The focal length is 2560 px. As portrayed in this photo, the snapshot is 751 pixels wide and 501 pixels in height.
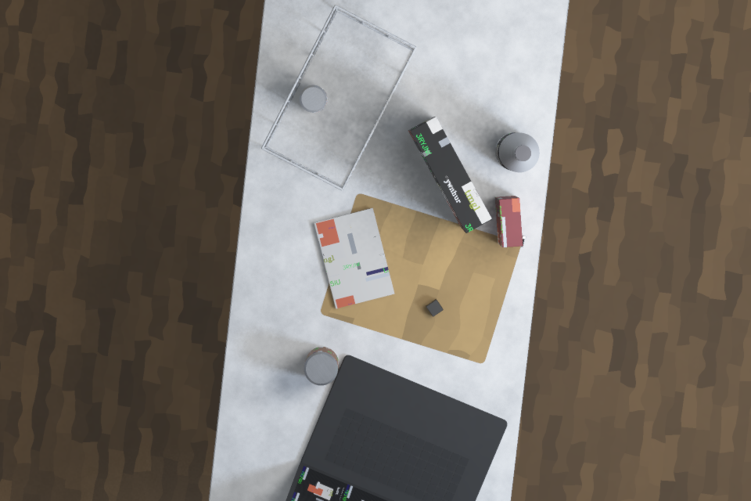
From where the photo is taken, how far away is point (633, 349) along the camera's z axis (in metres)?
5.774

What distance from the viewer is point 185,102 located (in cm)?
574.4

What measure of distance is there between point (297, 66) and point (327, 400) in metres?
0.662

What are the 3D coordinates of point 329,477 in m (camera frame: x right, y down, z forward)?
(-0.091, 0.449, 5.078)

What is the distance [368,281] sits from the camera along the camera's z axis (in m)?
5.068

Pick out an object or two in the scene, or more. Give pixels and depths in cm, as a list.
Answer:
- box (508, 221): 490.7 cm
- bottle (517, 152): 476.8 cm

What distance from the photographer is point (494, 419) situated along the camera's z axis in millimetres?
5083

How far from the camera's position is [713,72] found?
5743 millimetres

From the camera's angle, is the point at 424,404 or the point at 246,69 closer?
the point at 424,404

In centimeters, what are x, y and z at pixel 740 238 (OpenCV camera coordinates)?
(82.1, -2.7, 576.2)

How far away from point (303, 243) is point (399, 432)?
42.0cm

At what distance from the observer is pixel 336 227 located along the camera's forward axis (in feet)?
16.610

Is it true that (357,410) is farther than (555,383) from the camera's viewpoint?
No

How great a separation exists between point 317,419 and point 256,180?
489mm

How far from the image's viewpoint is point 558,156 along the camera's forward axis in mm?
5752

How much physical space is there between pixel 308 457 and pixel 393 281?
1.274 feet

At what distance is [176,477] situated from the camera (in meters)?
5.786
